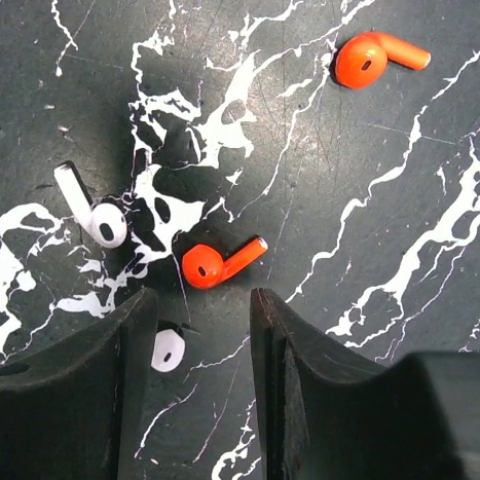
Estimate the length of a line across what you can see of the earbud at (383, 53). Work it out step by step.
Actual size ≈ 2.7 cm
Edges: (335, 68), (412, 45)
Size in pixels = sqrt((412 - 335)^2 + (68 - 45)^2) = 80 px
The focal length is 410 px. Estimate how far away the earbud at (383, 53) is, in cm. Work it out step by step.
Depth = focal length * actual size / size in pixels = 410 * 2.7 / 80 = 13.8 cm
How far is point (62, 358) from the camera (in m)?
0.081
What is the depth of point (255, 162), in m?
0.147
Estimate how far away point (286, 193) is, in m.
0.152
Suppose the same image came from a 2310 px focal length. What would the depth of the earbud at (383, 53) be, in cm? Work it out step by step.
Depth = focal length * actual size / size in pixels = 2310 * 2.7 / 80 = 78.0 cm
